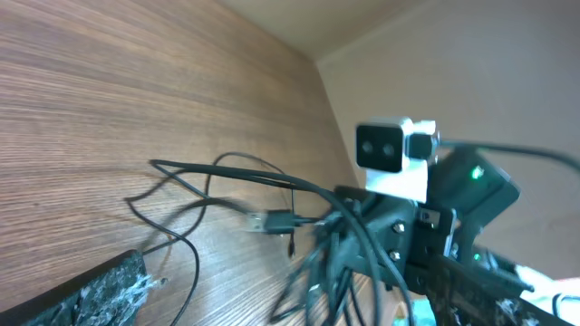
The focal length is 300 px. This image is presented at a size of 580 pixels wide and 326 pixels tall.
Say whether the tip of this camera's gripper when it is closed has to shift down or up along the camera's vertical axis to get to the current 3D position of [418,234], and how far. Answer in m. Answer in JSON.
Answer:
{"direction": "down", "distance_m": 0.022}

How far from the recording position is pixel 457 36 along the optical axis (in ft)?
2.500

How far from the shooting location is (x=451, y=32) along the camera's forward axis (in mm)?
767

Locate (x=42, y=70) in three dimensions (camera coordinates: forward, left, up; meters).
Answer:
(0.264, 0.226, 0.085)

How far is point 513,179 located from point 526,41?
0.336 m

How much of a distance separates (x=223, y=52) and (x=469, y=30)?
64.0cm

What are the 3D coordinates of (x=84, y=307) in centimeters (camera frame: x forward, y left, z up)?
(6.7, 4.8, -3.3)

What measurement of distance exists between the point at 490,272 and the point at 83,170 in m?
0.376

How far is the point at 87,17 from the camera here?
1.052ft

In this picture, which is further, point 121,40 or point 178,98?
point 178,98

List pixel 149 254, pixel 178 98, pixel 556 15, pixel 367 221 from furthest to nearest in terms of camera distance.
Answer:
pixel 556 15
pixel 178 98
pixel 149 254
pixel 367 221

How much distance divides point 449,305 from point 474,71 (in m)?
0.840

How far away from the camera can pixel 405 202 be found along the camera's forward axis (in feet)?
0.726

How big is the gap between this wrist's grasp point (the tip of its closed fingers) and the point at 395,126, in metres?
0.162

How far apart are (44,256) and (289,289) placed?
0.322m

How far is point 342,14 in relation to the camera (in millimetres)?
755

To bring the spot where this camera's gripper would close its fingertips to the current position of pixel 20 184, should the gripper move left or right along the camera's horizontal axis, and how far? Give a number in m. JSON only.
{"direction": "left", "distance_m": 0.207}

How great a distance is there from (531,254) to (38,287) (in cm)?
94.1

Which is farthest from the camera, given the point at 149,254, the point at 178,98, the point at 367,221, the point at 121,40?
the point at 178,98

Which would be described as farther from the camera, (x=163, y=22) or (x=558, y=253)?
(x=558, y=253)

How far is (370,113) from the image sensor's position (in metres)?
0.878

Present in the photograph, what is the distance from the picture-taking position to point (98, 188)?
270 millimetres

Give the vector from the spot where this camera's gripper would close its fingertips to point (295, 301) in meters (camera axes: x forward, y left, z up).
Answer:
(0.361, -0.009, -0.180)

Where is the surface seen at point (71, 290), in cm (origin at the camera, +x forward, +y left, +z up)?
(6.5, 4.9, -2.8)

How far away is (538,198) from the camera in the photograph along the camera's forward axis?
0.706 meters

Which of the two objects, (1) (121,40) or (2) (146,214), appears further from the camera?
(1) (121,40)

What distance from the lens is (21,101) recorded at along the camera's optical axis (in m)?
0.243
